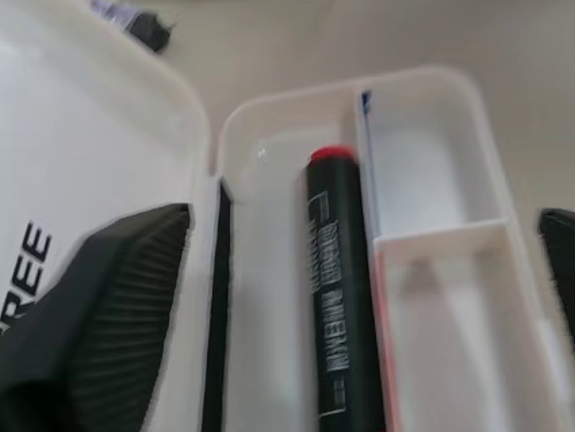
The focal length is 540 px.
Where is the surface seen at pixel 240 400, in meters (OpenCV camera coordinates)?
(-0.013, 0.050, 0.149)

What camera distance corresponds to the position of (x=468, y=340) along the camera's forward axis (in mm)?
136

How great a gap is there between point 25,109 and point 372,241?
0.321 feet

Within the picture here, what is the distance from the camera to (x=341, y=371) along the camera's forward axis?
136mm

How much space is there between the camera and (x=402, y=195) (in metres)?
0.164

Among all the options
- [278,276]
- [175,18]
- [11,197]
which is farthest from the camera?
[175,18]

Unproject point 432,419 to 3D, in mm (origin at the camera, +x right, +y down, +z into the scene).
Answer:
(36, 50, 132)

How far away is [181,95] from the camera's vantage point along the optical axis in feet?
0.614

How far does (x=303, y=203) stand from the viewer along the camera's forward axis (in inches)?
6.85

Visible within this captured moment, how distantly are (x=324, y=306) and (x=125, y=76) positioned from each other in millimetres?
94

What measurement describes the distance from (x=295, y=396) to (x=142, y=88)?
0.348ft

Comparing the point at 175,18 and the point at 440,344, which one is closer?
the point at 440,344

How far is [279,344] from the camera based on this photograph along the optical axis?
154 millimetres

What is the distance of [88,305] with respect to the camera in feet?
0.214

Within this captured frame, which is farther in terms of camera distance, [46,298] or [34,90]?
[34,90]

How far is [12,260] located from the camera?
125 mm

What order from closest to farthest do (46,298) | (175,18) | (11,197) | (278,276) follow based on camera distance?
(46,298)
(11,197)
(278,276)
(175,18)

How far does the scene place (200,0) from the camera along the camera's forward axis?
0.829 feet

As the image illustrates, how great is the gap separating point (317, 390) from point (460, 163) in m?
0.080

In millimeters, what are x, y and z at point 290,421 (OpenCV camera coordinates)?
(1, 54, 143)

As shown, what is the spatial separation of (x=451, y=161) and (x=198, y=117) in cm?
8.9

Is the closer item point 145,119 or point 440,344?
point 440,344
